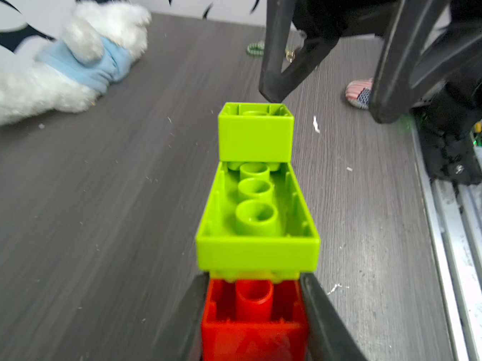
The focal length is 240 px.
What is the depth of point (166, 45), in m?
0.547
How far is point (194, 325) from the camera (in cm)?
6.2
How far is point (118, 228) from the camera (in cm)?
30.1
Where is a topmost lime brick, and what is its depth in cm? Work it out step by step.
Pixel: (255, 126)
Edges: (218, 131), (292, 133)
Apparent span = √((292 − 218)² + (133 − 131)²) = 74 px
True span ≈ 2.9 cm
Distance from the camera = focal length × true span / apparent span = 240 × 2.9 / 74 = 9.4 cm
